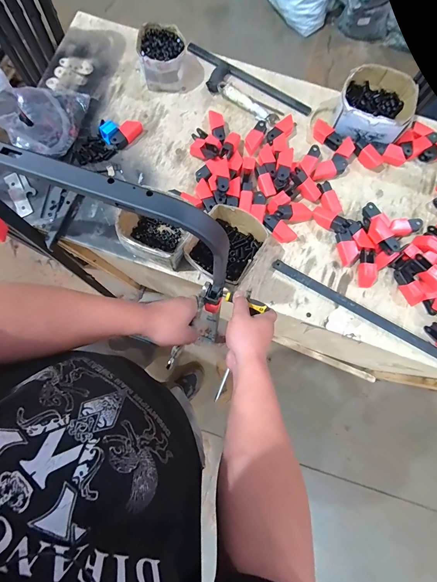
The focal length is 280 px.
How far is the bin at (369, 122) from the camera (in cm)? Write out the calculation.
Endpoints: (388, 67), (368, 141)
Physical span ≈ 19.5 cm
Span in the image = √((388 - 368)² + (141 - 67)²) = 77 px
Distance from the camera = focal length × physical span / span in the image = 280 × 19.5 / 77 = 70.9 cm
